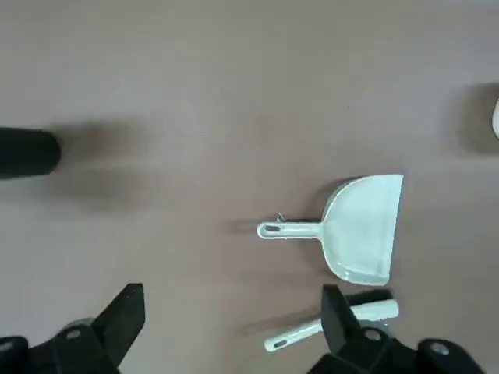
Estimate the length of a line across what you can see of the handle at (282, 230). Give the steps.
Physical span: about 12.8 cm
Edge pixels: (256, 230), (320, 230)
Span in pixels = 320 - 256 = 64 px
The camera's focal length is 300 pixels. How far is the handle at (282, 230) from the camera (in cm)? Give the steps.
Distance from the camera = focal length * physical span / span in pixels = 300 * 12.8 / 64 = 60.0 cm
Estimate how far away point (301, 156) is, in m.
0.62
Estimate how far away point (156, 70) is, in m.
0.60
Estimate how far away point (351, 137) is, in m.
0.61
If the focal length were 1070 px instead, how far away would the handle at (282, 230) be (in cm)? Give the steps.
Distance from the camera = focal length * physical span / span in pixels = 1070 * 12.8 / 64 = 214.0 cm
